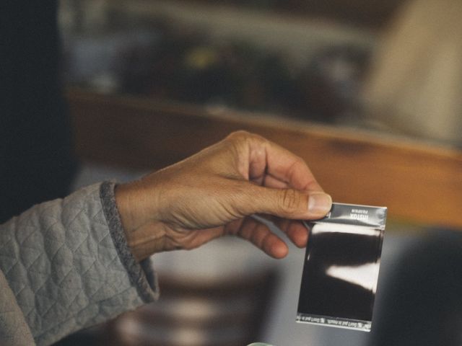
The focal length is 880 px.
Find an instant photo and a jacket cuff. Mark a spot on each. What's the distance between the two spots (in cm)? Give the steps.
Instant photo: pixel (343, 267), depth ≈ 61.4 cm
Jacket cuff: pixel (123, 249), depth ≈ 63.4 cm
Gap in the image plane ≈ 15.7 cm
Depth gap = 63.4 - 61.4 = 2.0 cm
Distance = sqrt(gap in the image plane^2 + depth gap^2) = sqrt(15.7^2 + 2.0^2) = 15.8 cm
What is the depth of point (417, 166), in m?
0.908
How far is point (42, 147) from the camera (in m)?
0.875
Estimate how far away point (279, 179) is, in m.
0.705
